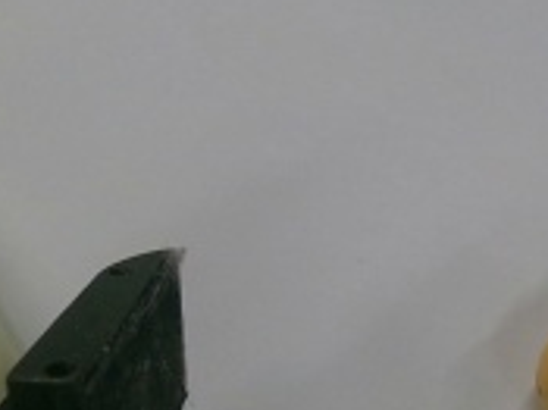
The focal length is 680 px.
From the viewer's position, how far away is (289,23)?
0.977 feet

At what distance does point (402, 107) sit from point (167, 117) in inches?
3.52

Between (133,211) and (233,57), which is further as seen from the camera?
(233,57)

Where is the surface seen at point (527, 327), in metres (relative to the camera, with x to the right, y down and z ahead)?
(0.075, 0.036, 0.194)

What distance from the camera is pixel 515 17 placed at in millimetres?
288

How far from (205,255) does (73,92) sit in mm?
102

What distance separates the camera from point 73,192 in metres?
0.246

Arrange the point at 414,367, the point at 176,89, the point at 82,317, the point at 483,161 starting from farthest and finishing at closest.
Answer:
the point at 176,89, the point at 483,161, the point at 414,367, the point at 82,317

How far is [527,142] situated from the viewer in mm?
241

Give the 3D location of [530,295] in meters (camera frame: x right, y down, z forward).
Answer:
(0.078, 0.028, 0.200)

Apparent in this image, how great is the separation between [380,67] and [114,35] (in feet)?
0.379

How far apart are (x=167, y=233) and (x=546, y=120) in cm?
14.3

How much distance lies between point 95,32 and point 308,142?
116 mm

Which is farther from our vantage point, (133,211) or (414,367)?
(133,211)

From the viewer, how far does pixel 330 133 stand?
0.253 metres

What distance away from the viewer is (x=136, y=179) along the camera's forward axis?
0.811ft

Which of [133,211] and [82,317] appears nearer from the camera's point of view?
[82,317]

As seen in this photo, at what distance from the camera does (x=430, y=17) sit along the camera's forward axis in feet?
0.961

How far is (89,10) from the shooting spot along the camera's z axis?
31.5 centimetres

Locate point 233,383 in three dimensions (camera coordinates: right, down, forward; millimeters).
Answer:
(-11, 51, 193)

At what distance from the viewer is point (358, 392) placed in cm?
18.7

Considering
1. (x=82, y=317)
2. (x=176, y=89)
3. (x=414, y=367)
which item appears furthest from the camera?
(x=176, y=89)

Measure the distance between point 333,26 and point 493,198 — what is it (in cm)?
11.0
